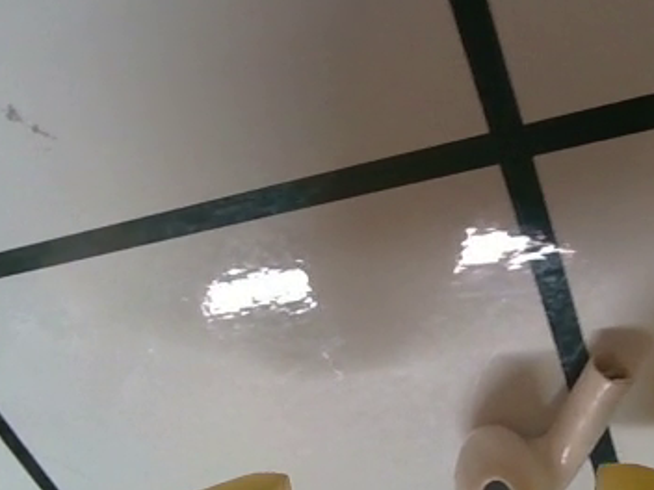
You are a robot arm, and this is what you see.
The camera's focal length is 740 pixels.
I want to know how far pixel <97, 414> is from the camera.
About 12.7 cm.
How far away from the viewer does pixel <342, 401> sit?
The camera is 11.0 cm from pixel <342, 401>.
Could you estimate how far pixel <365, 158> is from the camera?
Roughly 8.8 cm from the viewpoint.
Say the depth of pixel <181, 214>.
Its depth is about 10.0 cm.
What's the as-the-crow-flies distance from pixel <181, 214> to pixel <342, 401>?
~3.6 cm
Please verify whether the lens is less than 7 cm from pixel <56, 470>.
nope
